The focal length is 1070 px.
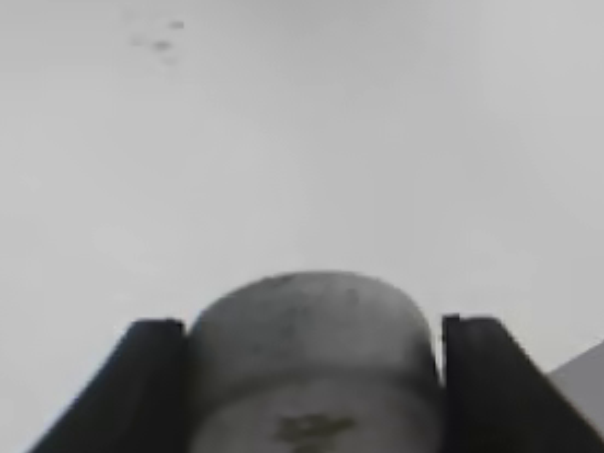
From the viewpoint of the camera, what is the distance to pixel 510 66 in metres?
0.414

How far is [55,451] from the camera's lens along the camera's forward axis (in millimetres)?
91

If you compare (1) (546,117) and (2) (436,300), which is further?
(2) (436,300)

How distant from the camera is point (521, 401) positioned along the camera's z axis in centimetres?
9.8

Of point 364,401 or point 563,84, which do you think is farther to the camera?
point 563,84

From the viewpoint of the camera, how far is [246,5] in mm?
368

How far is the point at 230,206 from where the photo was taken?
16.67 inches

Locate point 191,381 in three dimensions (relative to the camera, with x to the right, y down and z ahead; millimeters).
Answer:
(-12, 16, 114)

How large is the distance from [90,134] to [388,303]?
285 mm

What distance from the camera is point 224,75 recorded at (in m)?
0.384

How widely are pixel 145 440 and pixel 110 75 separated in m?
0.291

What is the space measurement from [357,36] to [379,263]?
0.380 feet

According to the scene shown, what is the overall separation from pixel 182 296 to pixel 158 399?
1.142ft

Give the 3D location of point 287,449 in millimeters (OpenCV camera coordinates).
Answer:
(-1, 23, 114)

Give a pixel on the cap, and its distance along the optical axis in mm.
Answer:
(314,421), 111 mm

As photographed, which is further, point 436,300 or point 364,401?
point 436,300

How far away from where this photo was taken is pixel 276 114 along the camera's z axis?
1.314ft

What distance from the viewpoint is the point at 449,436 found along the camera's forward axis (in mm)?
110
